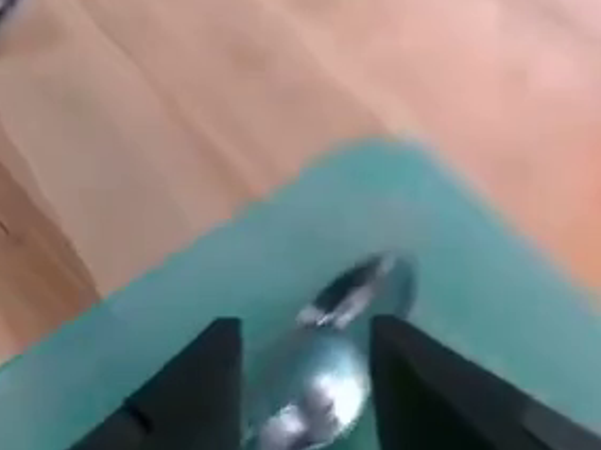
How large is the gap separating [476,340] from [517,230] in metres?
0.05

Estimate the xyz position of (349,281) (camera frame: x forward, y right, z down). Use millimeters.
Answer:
(230, 16, 19)

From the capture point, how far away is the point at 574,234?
255 mm

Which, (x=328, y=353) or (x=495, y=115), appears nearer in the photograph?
(x=328, y=353)

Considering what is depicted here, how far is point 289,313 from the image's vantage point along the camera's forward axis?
242mm

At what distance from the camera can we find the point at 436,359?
8.7cm

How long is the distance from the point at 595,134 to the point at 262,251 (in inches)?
5.45

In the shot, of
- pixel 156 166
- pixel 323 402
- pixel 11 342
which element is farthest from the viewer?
pixel 156 166

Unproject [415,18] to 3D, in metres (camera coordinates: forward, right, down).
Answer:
(0.322, 0.052, -0.095)

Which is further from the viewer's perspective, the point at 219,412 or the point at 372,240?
the point at 372,240

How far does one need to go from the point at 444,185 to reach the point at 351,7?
0.11 metres

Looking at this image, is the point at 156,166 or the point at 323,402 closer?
the point at 323,402

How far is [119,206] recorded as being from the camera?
0.28 m

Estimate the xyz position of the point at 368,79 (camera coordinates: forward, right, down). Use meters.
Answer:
(0.303, 0.029, -0.063)

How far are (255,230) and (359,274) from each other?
0.173 ft

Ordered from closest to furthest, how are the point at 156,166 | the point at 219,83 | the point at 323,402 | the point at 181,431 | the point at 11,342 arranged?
1. the point at 181,431
2. the point at 323,402
3. the point at 11,342
4. the point at 156,166
5. the point at 219,83

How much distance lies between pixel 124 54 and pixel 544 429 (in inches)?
11.60

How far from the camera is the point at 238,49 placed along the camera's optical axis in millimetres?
320

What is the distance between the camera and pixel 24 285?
25.8cm

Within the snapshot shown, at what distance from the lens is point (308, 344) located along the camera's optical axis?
0.22m

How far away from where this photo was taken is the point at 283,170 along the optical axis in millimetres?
279

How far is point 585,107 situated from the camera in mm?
286

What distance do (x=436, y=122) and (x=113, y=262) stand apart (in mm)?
142
